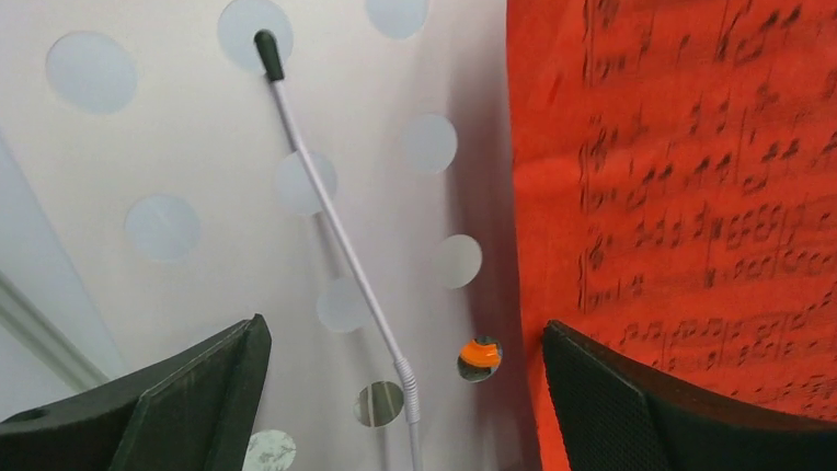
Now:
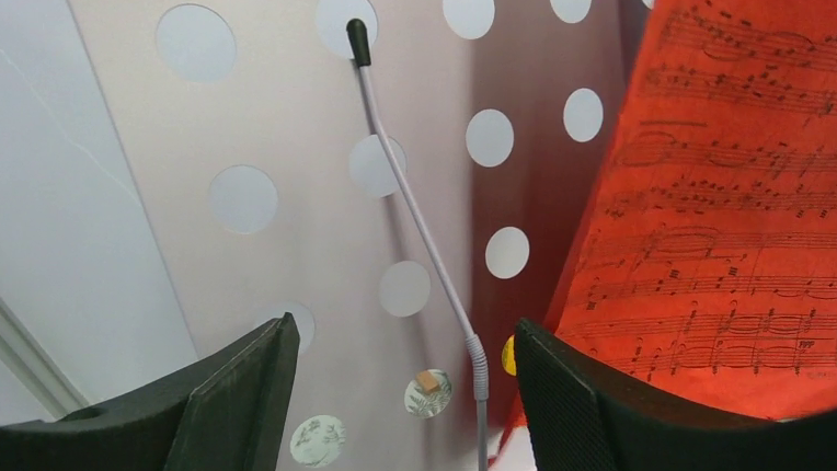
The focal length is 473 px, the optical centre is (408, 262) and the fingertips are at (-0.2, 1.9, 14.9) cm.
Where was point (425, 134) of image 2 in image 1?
[354, 148]
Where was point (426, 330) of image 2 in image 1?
[369, 345]
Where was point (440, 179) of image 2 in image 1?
[375, 192]
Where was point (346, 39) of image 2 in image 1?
[256, 54]
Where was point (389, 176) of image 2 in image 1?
[317, 194]
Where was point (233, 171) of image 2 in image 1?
[149, 201]
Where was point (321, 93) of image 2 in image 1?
[233, 113]
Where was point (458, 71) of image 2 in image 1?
[388, 78]
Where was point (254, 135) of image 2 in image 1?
[164, 161]
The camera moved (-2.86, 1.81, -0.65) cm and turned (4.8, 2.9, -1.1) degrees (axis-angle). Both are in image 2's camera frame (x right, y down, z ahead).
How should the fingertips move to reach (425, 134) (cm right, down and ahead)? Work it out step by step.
In image 1: (354, 148)
Lens distortion: small
With the camera's turn undone = (354, 148) rotated by (-4.8, -2.9, 1.1) degrees = (332, 187)
Disparity in x = 332 - 425 = -93 px
Pixels from centre = 332 - 408 = -76 px
Depth = (focal length * move right - pixels from centre * move ahead) / disparity = (473 * (-2.86) - (-76) * (-0.65)) / (-93) = (-1352.78 - 49.4) / (-93) = -1402.18 / (-93) = 15.1 cm
Right of the camera = (x - centre x) * depth / focal length = (425 - 408) * 15.1 / 473 = 0.5 cm
Down from the camera = (y - centre y) * depth / focal length = (134 - 262) * 15.1 / 473 = -4.1 cm
From the fingertips = (right, down, depth) - fingertips = (0.5, -4.1, 15.1) - (-0.2, 1.9, 14.9) = (0.7, -6.0, 0.2) cm
If I closed now, would that point be between the fingertips? no
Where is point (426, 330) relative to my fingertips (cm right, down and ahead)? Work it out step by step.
In image 1: (369, 345)
Lens distortion: small
With the camera's turn undone = (369, 345) rotated by (-4.8, -2.9, 1.1) degrees = (342, 386)
Disparity in x = 342 - 426 = -84 px
Pixels from centre = 342 - 408 = -66 px
Depth = (focal length * move right - pixels from centre * move ahead) / disparity = (473 * (-2.86) - (-66) * (-0.65)) / (-84) = (-1352.78 - 42.9) / (-84) = -1395.68 / (-84) = 16.6 cm
Right of the camera = (x - centre x) * depth / focal length = (426 - 408) * 16.6 / 473 = 0.6 cm
Down from the camera = (y - centre y) * depth / focal length = (330 - 262) * 16.6 / 473 = 2.4 cm
From the fingertips = (right, down, depth) - fingertips = (0.6, 2.4, 16.6) - (-0.2, 1.9, 14.9) = (0.8, 0.5, 1.7) cm
If I closed now, would that point be between the fingertips? maybe
